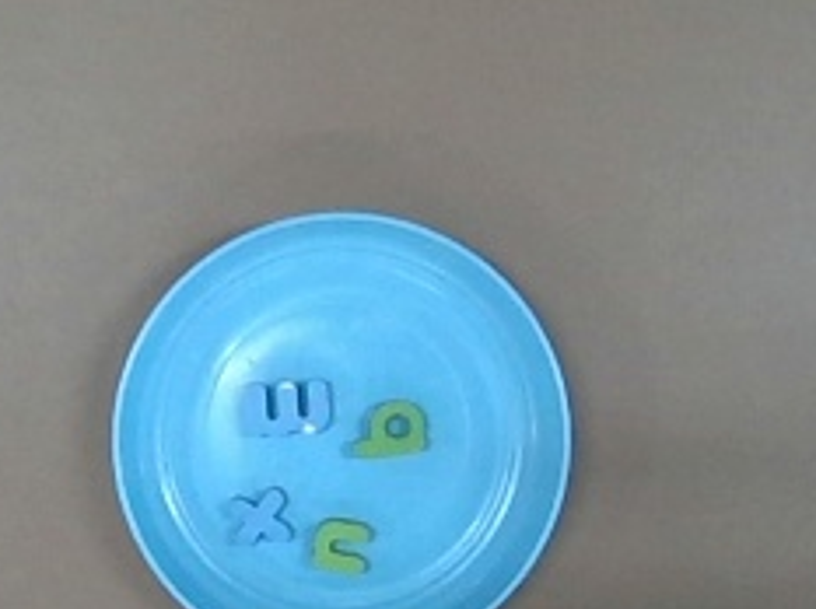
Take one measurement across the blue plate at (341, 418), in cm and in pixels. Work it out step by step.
Real size ~ 19.9 cm
Opposite edges: (113, 441), (569, 441)
Apparent size = 569 - 113 = 456 px
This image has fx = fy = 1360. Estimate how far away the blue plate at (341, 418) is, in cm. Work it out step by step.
Distance = focal length * real size / apparent size = 1360 * 19.9 / 456 = 59.4 cm
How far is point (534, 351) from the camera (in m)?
0.595
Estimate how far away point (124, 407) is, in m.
0.590
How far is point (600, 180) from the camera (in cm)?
61.7
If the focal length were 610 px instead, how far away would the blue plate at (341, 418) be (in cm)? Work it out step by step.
Distance = focal length * real size / apparent size = 610 * 19.9 / 456 = 26.6 cm
